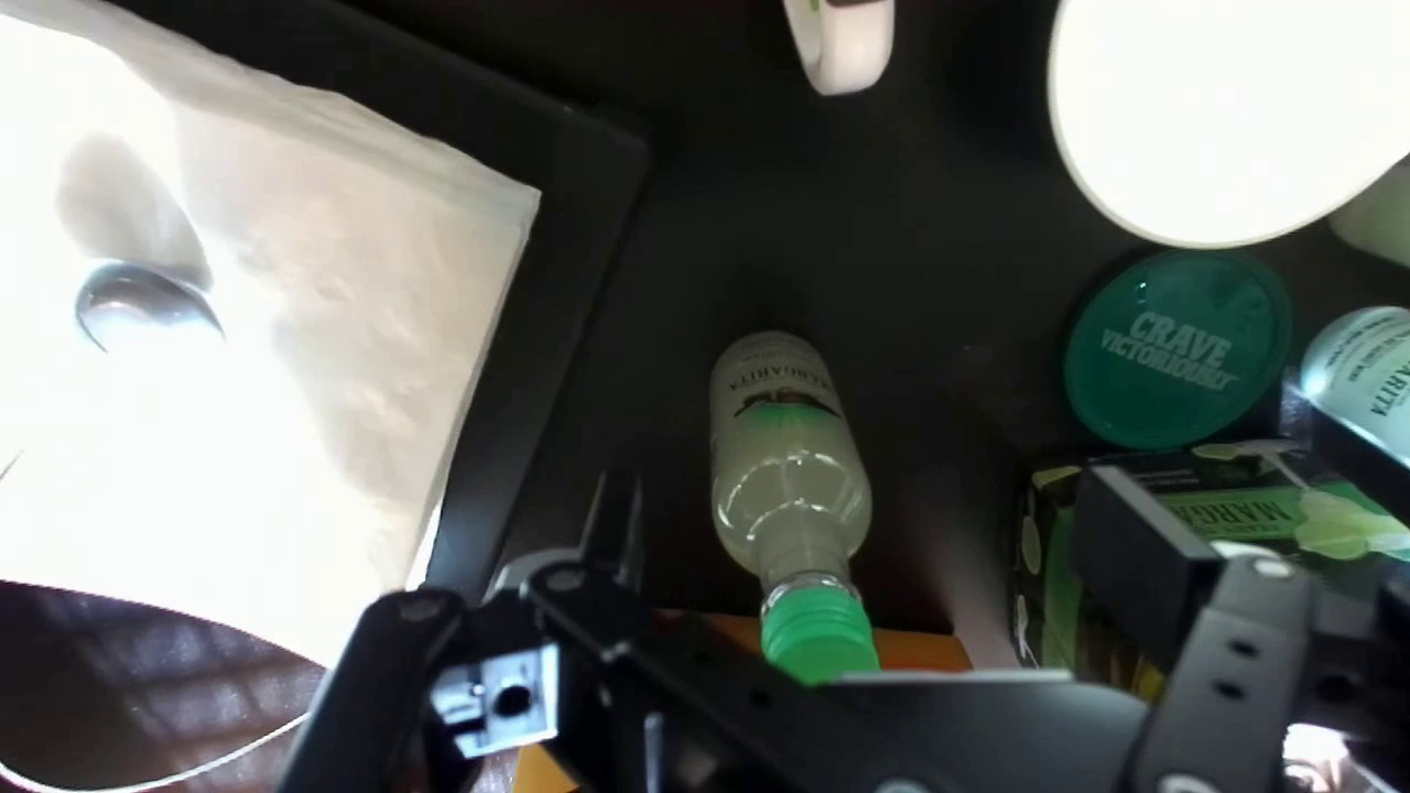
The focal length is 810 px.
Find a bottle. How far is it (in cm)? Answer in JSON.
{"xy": [790, 488], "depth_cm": 22.6}
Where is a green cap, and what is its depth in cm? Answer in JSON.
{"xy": [1177, 343], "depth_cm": 31.8}
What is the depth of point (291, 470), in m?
0.248
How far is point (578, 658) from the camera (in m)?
0.104
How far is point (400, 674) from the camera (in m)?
0.094
